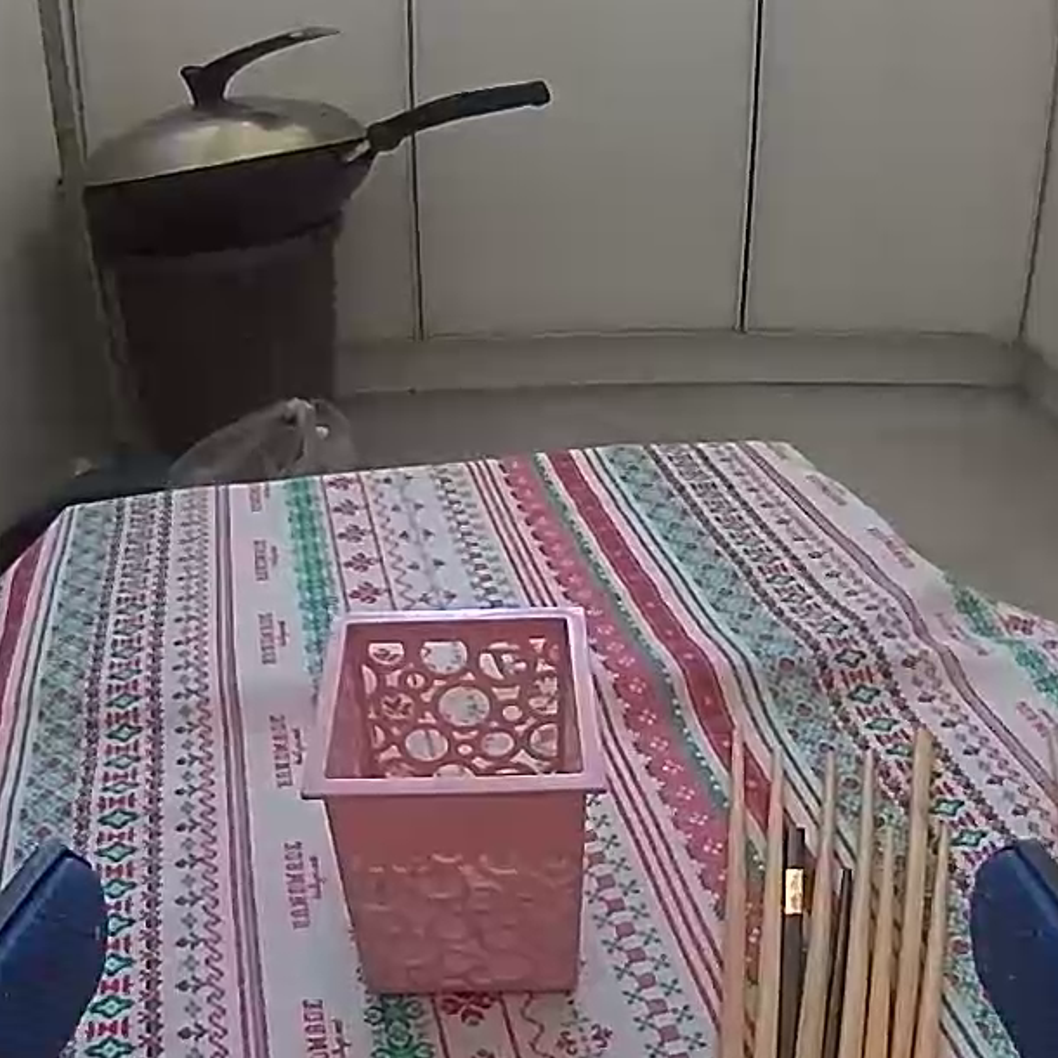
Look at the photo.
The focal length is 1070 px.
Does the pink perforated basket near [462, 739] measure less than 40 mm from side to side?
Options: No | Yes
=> No
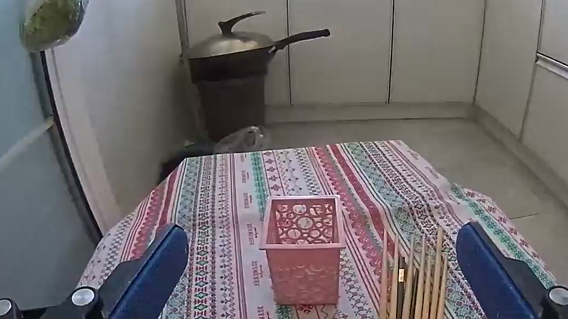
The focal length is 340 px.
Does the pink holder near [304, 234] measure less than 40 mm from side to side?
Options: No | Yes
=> No
